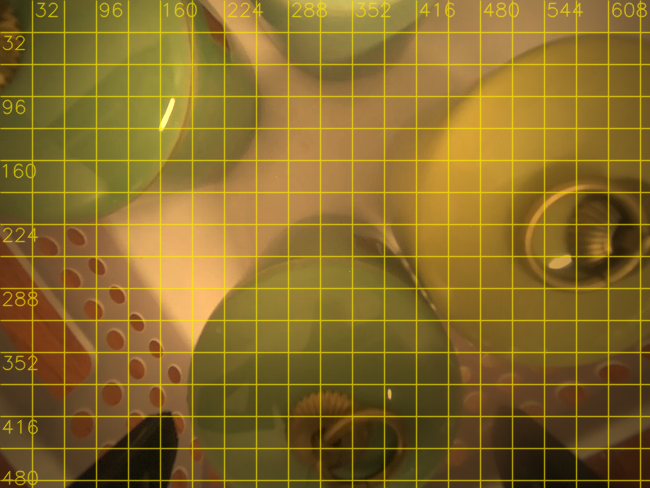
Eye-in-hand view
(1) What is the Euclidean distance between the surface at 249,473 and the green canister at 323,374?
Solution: They're about 0.038 m apart.
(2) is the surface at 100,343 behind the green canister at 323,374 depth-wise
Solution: Yes
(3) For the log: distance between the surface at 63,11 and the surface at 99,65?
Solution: Around 0.012 m.
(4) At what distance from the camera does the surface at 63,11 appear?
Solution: 0.077 m or so.
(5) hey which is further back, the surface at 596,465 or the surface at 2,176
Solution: That's the surface at 596,465.
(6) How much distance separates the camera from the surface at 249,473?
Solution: I'd say 0.103 m.
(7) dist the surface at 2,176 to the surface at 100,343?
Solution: Roughly 0.082 m.
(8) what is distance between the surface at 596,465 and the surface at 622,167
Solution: I get 0.209 m.
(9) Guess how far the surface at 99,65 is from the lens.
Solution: That's 0.081 m.
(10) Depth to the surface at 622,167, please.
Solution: About 0.075 m from the camera.
